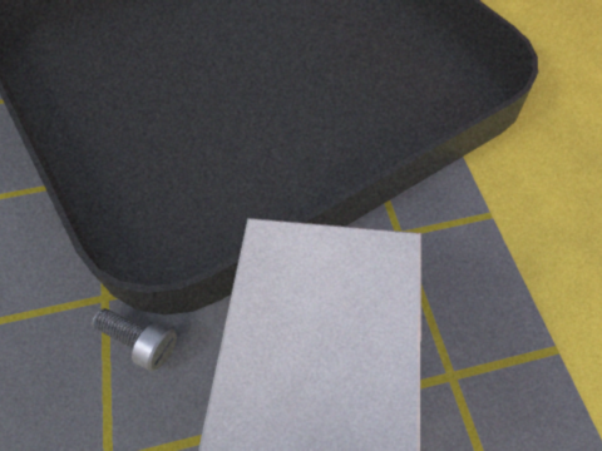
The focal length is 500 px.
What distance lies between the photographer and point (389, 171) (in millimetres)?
193

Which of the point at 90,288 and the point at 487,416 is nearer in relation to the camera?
the point at 487,416

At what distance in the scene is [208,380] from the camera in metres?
0.17

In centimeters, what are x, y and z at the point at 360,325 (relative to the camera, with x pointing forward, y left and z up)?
(12.8, -1.5, -2.5)

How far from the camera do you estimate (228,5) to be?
0.907ft

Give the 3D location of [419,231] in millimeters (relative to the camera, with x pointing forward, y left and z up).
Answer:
(202, -48, -2)

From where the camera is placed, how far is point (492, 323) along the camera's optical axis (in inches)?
7.12

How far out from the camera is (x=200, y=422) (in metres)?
0.17

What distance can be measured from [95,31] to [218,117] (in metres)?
0.09

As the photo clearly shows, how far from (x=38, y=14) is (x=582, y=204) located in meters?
0.29

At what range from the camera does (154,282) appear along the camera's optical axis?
19.2 cm

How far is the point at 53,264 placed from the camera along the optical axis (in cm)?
20.2

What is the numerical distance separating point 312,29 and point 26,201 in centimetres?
16.0

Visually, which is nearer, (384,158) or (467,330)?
(467,330)

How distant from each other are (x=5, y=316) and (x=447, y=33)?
238 millimetres

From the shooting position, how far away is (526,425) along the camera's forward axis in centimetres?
16.3

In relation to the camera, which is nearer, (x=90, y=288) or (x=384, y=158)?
(x=90, y=288)
